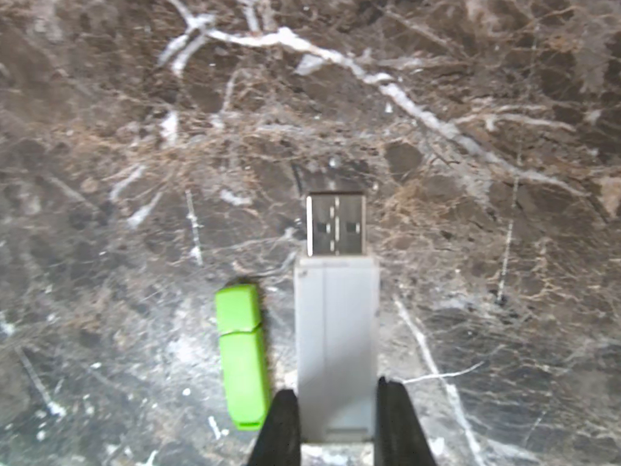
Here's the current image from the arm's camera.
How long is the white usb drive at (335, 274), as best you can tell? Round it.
0.05 m
